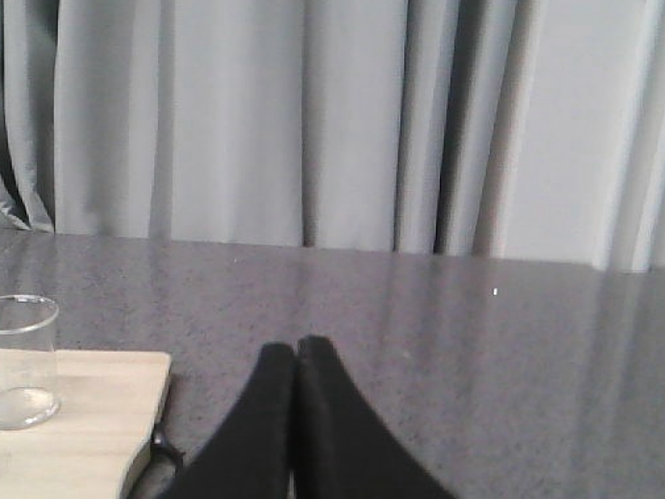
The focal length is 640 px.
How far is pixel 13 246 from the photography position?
69.2 centimetres

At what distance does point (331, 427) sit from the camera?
0.282 ft

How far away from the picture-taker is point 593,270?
2.575 feet

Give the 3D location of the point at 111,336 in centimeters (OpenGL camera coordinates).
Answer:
(-17.7, -6.9, -51.4)

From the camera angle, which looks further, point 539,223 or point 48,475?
point 539,223

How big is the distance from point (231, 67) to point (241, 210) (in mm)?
166

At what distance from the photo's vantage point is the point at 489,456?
1.340ft

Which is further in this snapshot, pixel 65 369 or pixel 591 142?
pixel 591 142

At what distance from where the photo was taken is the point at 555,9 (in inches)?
28.58

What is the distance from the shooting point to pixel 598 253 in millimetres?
806

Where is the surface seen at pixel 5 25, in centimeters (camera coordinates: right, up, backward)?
(-34.9, 23.9, -66.8)

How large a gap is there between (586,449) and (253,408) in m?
0.390

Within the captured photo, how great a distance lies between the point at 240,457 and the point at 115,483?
275 mm

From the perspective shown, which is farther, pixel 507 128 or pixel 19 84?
pixel 507 128

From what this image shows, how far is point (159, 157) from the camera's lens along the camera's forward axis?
0.766 m

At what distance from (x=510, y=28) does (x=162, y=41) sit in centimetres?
40.1

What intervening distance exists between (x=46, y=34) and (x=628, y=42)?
653mm

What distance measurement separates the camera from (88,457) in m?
0.337

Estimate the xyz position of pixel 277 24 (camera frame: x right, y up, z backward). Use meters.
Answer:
(-0.061, 0.250, -0.701)

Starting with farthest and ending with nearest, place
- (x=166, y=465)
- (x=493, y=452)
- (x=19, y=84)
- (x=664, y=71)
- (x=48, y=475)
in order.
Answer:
(x=664, y=71)
(x=19, y=84)
(x=493, y=452)
(x=166, y=465)
(x=48, y=475)

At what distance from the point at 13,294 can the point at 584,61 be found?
2.135 ft

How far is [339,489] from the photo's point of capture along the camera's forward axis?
0.237 ft

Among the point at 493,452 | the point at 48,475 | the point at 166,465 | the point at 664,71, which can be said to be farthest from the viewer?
the point at 664,71
